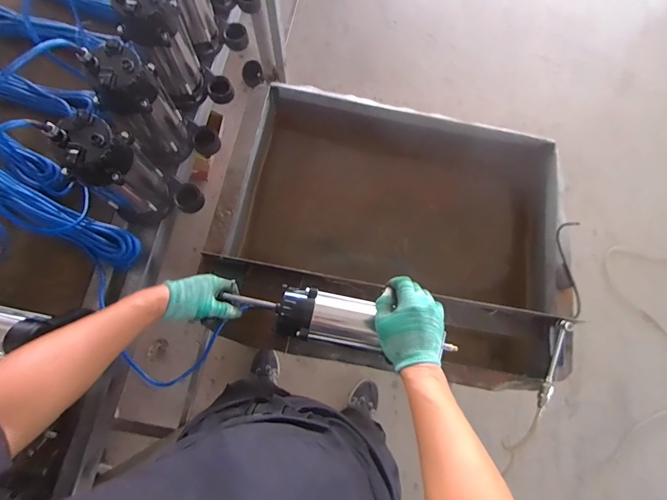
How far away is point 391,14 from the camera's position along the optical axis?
1.840m

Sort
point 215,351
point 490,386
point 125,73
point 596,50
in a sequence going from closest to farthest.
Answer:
point 125,73
point 490,386
point 215,351
point 596,50

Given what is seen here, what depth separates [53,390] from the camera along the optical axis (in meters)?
0.423

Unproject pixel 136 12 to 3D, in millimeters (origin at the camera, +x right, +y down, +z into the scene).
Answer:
(-317, -384, 572)

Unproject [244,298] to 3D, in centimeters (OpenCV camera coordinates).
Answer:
(-16.0, 8.8, 63.6)

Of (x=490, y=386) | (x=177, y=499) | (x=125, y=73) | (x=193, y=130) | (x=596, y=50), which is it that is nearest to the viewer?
(x=177, y=499)

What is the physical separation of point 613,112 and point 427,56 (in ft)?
2.907

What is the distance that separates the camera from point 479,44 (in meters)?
1.732

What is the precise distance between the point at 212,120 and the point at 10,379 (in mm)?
1261

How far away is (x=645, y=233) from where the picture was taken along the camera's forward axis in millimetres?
1489

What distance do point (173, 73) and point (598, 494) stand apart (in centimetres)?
195.4

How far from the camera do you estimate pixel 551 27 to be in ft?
5.841

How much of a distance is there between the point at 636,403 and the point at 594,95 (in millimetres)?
1351

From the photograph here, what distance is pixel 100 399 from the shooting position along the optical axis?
65.2 cm

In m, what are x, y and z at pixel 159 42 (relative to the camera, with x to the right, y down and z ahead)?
(-0.311, -0.371, 0.633)

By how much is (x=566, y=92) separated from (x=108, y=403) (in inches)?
80.53

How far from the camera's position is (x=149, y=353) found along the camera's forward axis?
1.365 m

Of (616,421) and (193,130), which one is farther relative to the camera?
(616,421)

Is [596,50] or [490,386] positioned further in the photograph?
[596,50]

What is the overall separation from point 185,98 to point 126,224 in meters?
0.298

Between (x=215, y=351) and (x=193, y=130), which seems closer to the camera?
(x=193, y=130)

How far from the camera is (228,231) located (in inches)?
29.03

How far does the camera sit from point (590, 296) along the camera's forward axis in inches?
60.54
